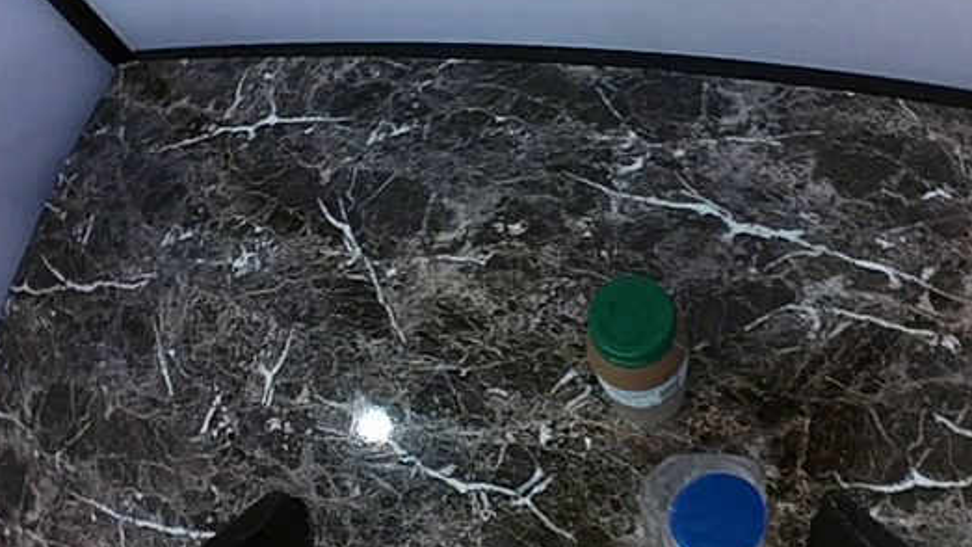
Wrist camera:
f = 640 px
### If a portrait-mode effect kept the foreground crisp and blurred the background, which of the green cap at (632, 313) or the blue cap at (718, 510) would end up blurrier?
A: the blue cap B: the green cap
B

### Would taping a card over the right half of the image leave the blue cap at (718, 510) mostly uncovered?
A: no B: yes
A

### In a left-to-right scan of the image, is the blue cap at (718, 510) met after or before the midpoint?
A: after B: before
A

